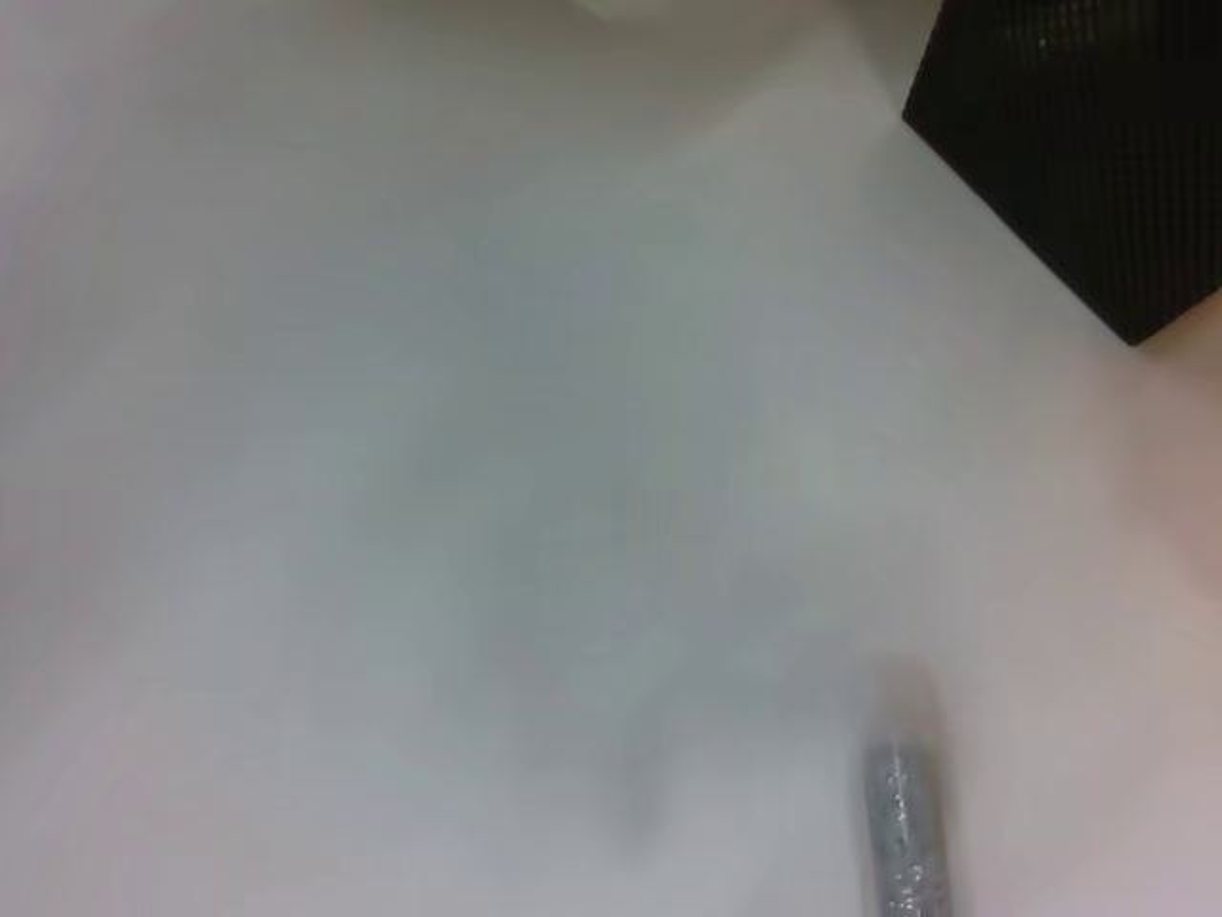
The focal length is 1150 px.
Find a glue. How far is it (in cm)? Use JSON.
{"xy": [898, 822], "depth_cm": 22.6}
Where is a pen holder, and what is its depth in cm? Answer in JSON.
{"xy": [1089, 132], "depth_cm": 20.3}
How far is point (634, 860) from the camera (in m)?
0.230
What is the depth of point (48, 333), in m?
0.263
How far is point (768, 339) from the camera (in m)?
0.248
